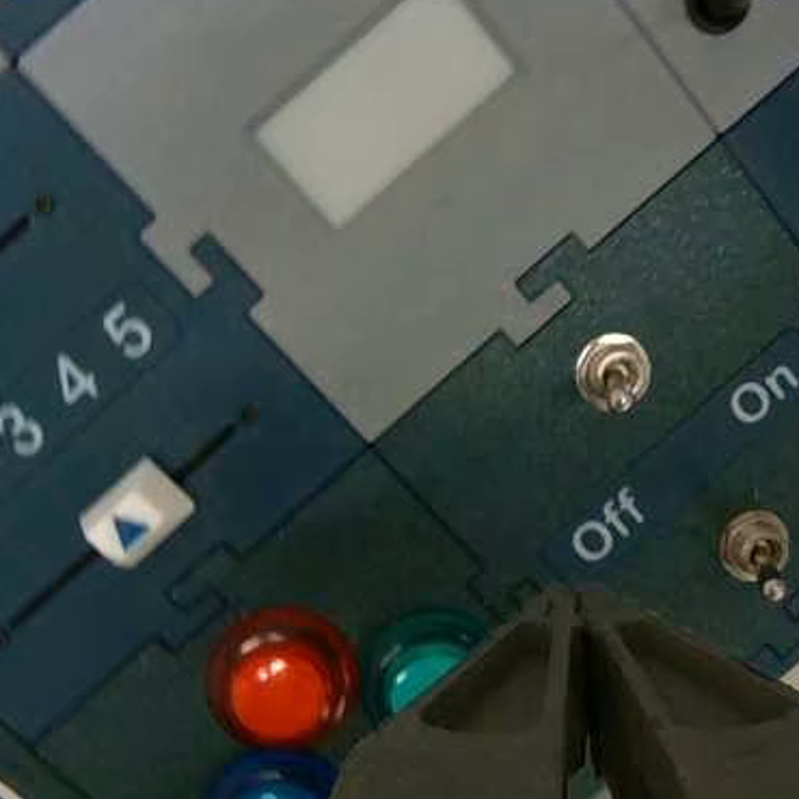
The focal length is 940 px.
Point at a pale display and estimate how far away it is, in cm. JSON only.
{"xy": [387, 98], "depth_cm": 18.7}
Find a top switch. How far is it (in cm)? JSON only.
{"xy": [601, 374], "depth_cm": 20.2}
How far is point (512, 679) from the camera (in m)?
0.101
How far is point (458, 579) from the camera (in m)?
0.209
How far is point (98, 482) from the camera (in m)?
0.192
